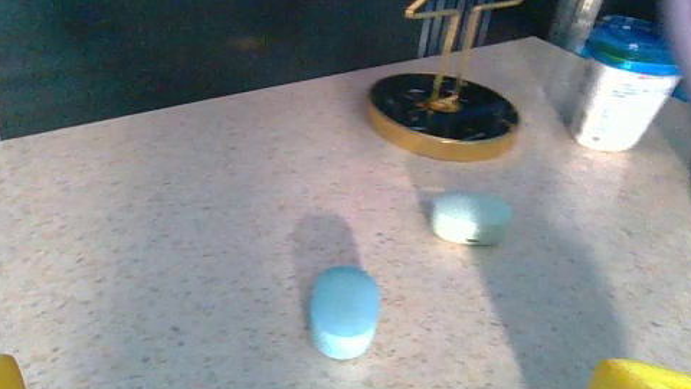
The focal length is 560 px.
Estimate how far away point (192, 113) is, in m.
0.559
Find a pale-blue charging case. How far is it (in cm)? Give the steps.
Location: (344, 307)
Opposite edges: (344, 267), (344, 359)
Span in pixels = 359 - 267 = 92 px
Physical span ≈ 5.7 cm
Distance from the camera = focal length · physical span / span in pixels = 560 · 5.7 / 92 = 34.7 cm
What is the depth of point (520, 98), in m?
0.646
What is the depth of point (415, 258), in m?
0.406
